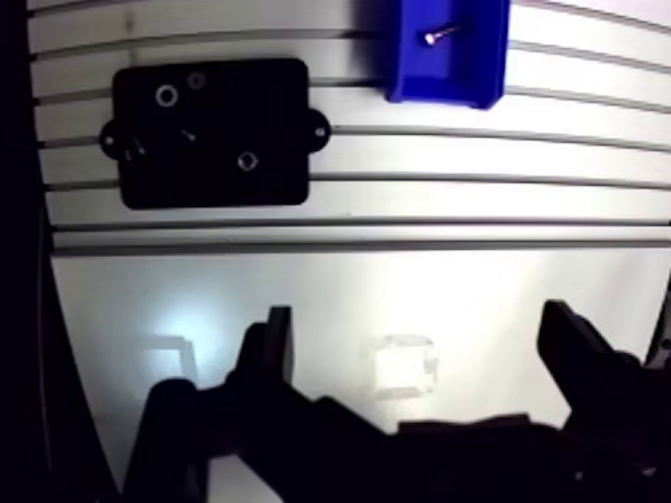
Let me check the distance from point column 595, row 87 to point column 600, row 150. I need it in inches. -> 3.0 inches
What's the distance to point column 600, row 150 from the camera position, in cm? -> 54.4 centimeters
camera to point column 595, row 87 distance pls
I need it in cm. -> 51.3 centimeters
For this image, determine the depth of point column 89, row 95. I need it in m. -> 0.489 meters
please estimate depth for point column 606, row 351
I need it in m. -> 0.135 meters
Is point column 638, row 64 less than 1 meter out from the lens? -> Yep
